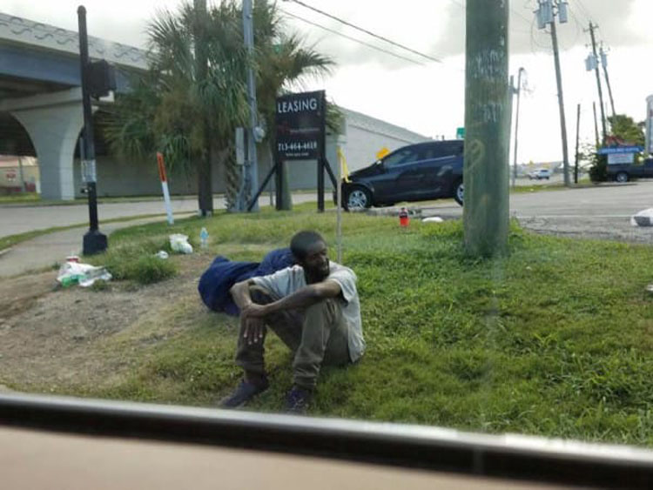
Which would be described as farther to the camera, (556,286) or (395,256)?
(395,256)

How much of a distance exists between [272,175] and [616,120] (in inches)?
1732

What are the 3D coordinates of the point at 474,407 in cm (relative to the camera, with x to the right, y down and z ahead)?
(77, 85, 330)

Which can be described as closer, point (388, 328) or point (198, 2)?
point (388, 328)

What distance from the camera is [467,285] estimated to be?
16.2 feet

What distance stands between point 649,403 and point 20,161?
7688 cm

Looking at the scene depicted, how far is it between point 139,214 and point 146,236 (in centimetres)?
919

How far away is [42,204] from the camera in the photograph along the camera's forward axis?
28859 mm

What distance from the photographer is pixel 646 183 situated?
95.1ft

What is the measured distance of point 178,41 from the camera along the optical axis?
48.3ft

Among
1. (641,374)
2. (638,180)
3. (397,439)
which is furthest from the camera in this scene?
(638,180)

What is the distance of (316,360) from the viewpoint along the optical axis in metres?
3.70

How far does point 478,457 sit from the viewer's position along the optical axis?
1525 millimetres

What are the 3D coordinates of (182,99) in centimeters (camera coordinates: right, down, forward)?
(-334, -337, 1466)

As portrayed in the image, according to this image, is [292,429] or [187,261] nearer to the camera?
[292,429]

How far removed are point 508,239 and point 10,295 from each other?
5255 mm

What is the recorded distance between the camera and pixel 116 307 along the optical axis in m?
5.95

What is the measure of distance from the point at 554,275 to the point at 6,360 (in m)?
4.32

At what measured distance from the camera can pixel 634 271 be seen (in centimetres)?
487

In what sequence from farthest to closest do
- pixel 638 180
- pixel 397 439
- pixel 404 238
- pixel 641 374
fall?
pixel 638 180 > pixel 404 238 > pixel 641 374 > pixel 397 439

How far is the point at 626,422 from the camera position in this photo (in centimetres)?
293

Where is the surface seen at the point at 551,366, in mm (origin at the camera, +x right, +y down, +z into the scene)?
(1263, 684, 3547)

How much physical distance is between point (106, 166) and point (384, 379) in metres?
49.1
